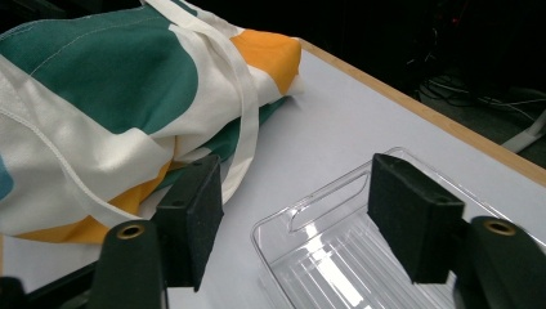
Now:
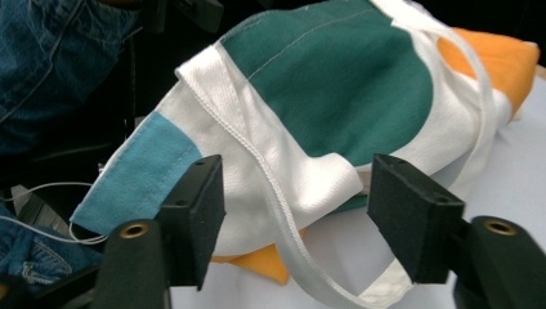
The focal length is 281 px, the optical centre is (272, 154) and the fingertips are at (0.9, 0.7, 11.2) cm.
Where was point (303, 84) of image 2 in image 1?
[88, 76]
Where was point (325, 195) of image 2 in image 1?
[124, 158]
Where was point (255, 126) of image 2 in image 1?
[42, 111]
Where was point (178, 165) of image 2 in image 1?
out of view
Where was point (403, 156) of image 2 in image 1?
[183, 121]
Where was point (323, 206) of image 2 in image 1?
[123, 166]
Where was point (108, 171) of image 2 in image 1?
out of view
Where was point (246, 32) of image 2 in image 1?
[17, 37]
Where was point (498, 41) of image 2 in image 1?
[274, 37]
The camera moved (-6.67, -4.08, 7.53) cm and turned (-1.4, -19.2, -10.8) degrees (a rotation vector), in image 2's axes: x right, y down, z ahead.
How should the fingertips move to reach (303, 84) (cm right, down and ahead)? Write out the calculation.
In image 1: (88, 76)
Lens distortion: small
With the camera's turn undone = (88, 76) rotated by (1.4, 19.2, 10.8) degrees = (216, 58)
Disparity in x = 216 - 303 = -87 px
Pixels from centre = 216 - 272 = -56 px
Depth = (focal length · move right - pixels from centre · move ahead) / disparity = (281 · (-6.67) - (-56) · 7.53) / (-87) = (-1874.27 - (-421.68)) / (-87) = -1452.59 / (-87) = 16.7 cm
Right of the camera = (x - centre x) · depth / focal length = (303 - 272) · 16.7 / 281 = 1.8 cm
Down from the camera = (y - centre y) · depth / focal length = (84 - 154) · 16.7 / 281 = -4.2 cm
Offset = (right, down, depth) - fingertips = (1.8, -4.2, 16.7) - (0.9, 0.7, 11.2) = (0.9, -4.9, 5.5) cm
Would the fingertips close on that exact spot? no
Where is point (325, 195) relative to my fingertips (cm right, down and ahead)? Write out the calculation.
In image 1: (124, 158)
Lens distortion: small
With the camera's turn undone = (124, 158) rotated by (1.4, 19.2, 10.8) degrees = (231, 134)
Disparity in x = 231 - 325 = -94 px
Pixels from centre = 231 - 272 = -41 px
Depth = (focal length · move right - pixels from centre · move ahead) / disparity = (281 · (-6.67) - (-41) · 7.53) / (-94) = (-1874.27 - (-308.73)) / (-94) = -1565.54 / (-94) = 16.7 cm
Right of the camera = (x - centre x) · depth / focal length = (325 - 272) · 16.7 / 281 = 3.1 cm
Down from the camera = (y - centre y) · depth / focal length = (195 - 154) · 16.7 / 281 = 2.4 cm
Offset = (right, down, depth) - fingertips = (3.1, 2.4, 16.7) - (0.9, 0.7, 11.2) = (2.2, 1.7, 5.5) cm
Would the fingertips close on that exact spot? no
